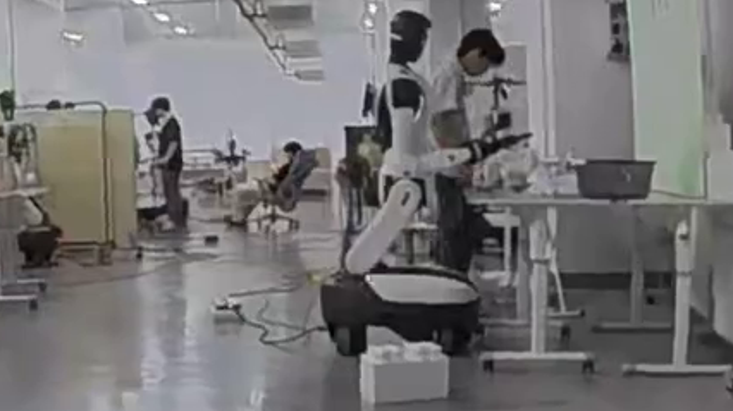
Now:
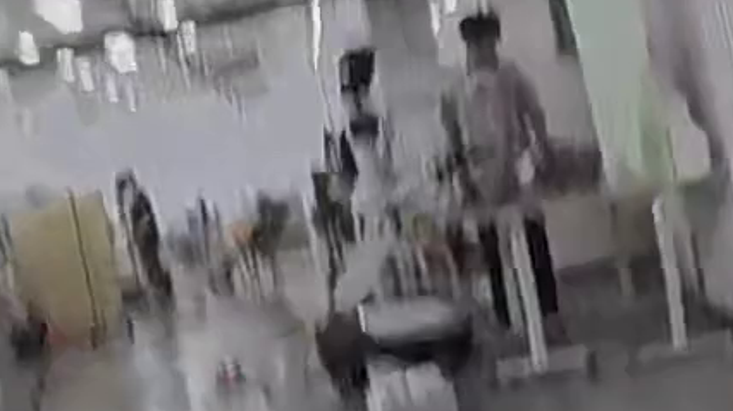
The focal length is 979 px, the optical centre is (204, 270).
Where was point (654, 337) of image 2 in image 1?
[655, 354]
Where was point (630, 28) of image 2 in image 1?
[687, 48]
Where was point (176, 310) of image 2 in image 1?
[187, 240]
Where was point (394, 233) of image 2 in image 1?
[418, 203]
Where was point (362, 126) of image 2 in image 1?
[404, 92]
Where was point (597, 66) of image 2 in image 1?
[647, 78]
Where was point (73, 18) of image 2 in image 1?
out of view
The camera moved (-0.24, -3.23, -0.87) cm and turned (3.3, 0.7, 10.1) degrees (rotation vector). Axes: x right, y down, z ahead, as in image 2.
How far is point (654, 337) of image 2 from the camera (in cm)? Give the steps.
In image 1: (655, 354)
Lens distortion: too large to triangulate
Estimated depth ≈ 409.2 cm
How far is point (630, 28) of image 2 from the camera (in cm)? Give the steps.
In image 1: (687, 48)
Lens distortion: too large to triangulate
Estimated depth ≈ 390.0 cm
